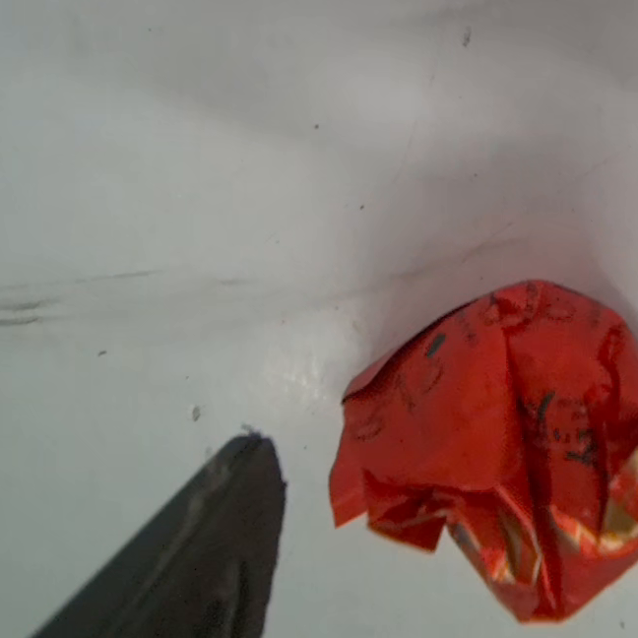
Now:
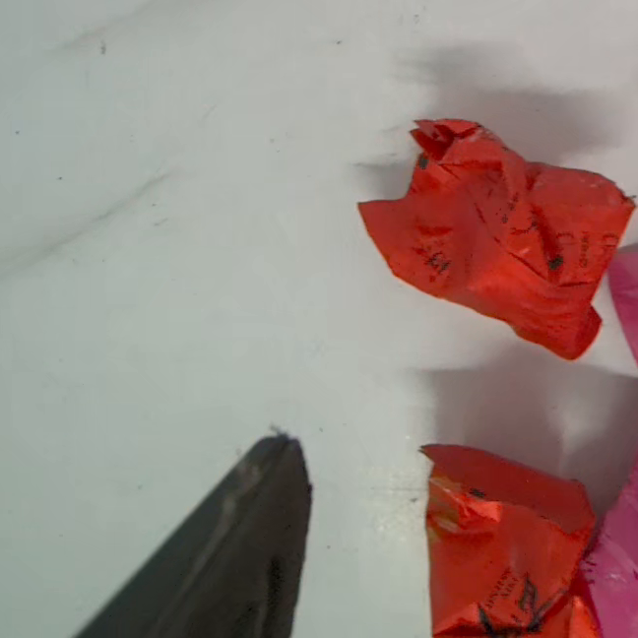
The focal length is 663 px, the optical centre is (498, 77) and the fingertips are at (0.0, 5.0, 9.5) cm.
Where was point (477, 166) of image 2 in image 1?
out of view
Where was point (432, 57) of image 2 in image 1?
out of view
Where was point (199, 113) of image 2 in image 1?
[575, 174]
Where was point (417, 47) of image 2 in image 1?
out of view
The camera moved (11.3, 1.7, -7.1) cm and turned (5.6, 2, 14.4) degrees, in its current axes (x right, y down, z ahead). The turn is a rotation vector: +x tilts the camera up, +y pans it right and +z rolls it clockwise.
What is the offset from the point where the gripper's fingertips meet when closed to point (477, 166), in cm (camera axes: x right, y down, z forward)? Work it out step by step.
Match in image 1: out of view, so can't triangulate
Depth ≈ 18.9 cm
Right of the camera = (x − centre x) × depth ÷ focal length = (477 − 498) × 18.9 ÷ 663 = -0.6 cm
Down from the camera = (y − centre y) × depth ÷ focal length = (166 − 77) × 18.9 ÷ 663 = 2.5 cm
From the fingertips = (right, down, depth) − fingertips = (-0.6, 2.5, 18.9) − (0.0, 5.0, 9.5) = (-0.6, -2.5, 9.4) cm
Between the fingers? no
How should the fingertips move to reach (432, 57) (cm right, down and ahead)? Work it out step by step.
Match in image 1: out of view, so can't triangulate
Depth ≈ 21.6 cm
Right of the camera = (x − centre x) × depth ÷ focal length = (432 − 498) × 21.6 ÷ 663 = -2.2 cm
Down from the camera = (y − centre y) × depth ÷ focal length = (57 − 77) × 21.6 ÷ 663 = -0.7 cm
From the fingertips = (right, down, depth) − fingertips = (-2.2, -0.7, 21.6) − (0.0, 5.0, 9.5) = (-2.2, -5.7, 12.1) cm
Between the fingers? no
